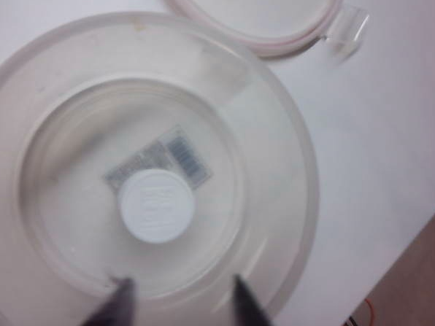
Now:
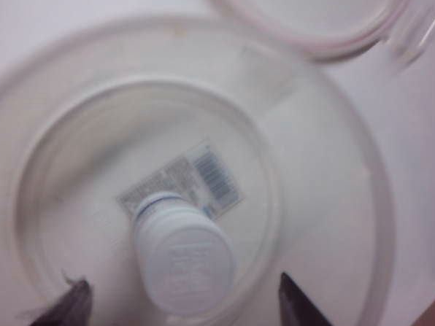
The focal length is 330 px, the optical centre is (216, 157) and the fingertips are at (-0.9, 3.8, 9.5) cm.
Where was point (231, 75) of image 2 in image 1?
[193, 71]
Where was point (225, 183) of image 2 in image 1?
[195, 162]
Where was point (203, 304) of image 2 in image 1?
[170, 234]
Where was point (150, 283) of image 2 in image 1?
[128, 218]
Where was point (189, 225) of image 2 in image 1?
[155, 173]
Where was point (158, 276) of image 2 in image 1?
[133, 211]
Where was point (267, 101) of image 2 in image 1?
[226, 93]
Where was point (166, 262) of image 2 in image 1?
[138, 201]
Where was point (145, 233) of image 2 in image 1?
[124, 186]
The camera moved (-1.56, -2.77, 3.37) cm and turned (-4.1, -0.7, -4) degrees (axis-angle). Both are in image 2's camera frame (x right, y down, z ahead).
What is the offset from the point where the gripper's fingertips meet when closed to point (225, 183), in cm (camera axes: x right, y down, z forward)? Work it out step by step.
Match in image 1: (195, 162)
Lens distortion: small
Without the rotation = (195, 162) rotated by (4.1, 0.7, 4) degrees = (200, 137)
Disparity in y = 137 - 183 = -46 px
Pixels from centre = 137 - 157 = -20 px
Depth = (focal length · move down - pixels from centre · move ahead) / disparity = (330 · (-2.77) - (-20) · 3.37) / (-46) = (-914.1 - (-67.4)) / (-46) = -846.7 / (-46) = 18.4 cm
Right of the camera = (x - centre x) · depth / focal length = (225 - 216) · 18.4 / 330 = 0.5 cm
Down from the camera = (y - centre y) · depth / focal length = (183 - 157) · 18.4 / 330 = 1.4 cm
From the fingertips = (right, down, depth) - fingertips = (0.5, 1.4, 18.4) - (-0.9, 3.8, 9.5) = (1.4, -2.4, 8.9) cm
Would closing now pinch that exact spot? no
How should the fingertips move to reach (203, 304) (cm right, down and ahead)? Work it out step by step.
Match in image 1: (170, 234)
Lens distortion: small
Without the rotation = (170, 234) rotated by (4.1, 0.7, 4) degrees = (170, 206)
Disparity in y = 206 - 304 = -98 px
Pixels from centre = 206 - 157 = 49 px
Depth = (focal length · move down - pixels from centre · move ahead) / disparity = (330 · (-2.77) - 49 · 3.37) / (-98) = (-914.1 - 165.13) / (-98) = -1079.23 / (-98) = 11.0 cm
Right of the camera = (x - centre x) · depth / focal length = (203 - 216) · 11.0 / 330 = -0.4 cm
Down from the camera = (y - centre y) · depth / focal length = (304 - 157) · 11.0 / 330 = 4.9 cm
From the fingertips = (right, down, depth) - fingertips = (-0.4, 4.9, 11.0) - (-0.9, 3.8, 9.5) = (0.5, 1.1, 1.5) cm
Would closing now pinch that exact spot? maybe
